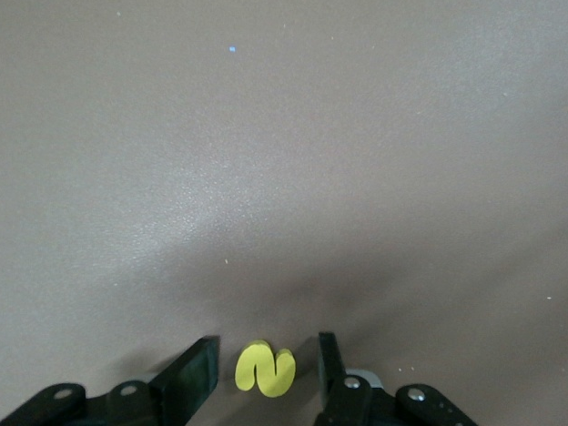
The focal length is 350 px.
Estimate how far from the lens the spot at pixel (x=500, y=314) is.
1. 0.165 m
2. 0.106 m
1
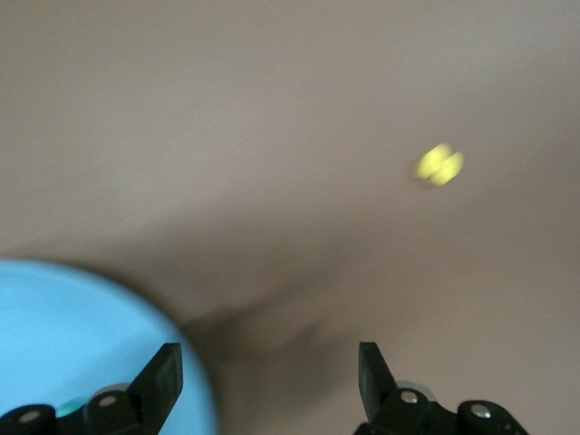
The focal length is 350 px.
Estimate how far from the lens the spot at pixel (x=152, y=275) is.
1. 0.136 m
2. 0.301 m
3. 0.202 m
3
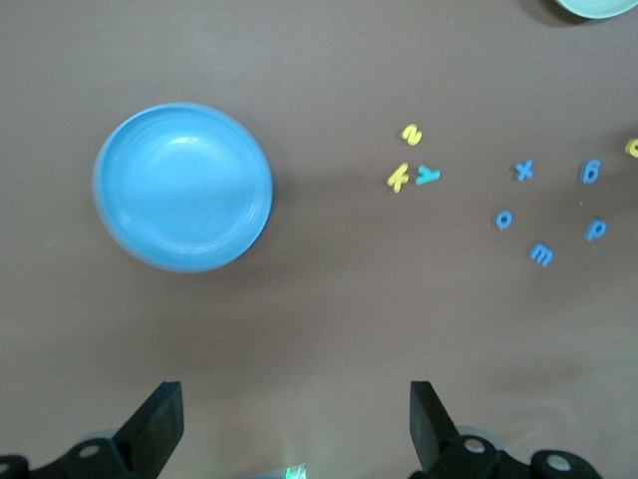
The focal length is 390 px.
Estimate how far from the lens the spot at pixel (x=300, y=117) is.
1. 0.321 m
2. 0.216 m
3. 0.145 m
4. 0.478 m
4
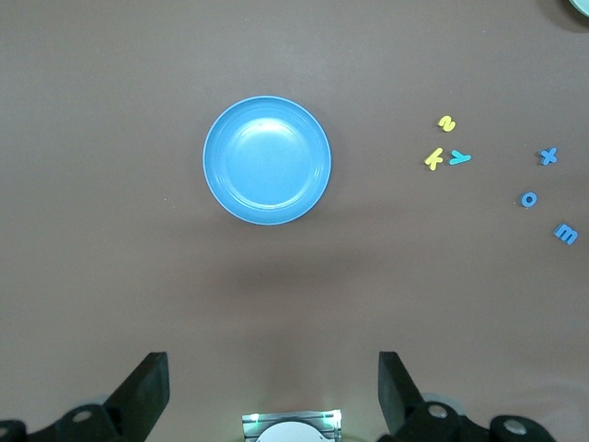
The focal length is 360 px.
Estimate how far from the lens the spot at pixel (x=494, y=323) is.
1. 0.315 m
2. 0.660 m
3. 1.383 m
2
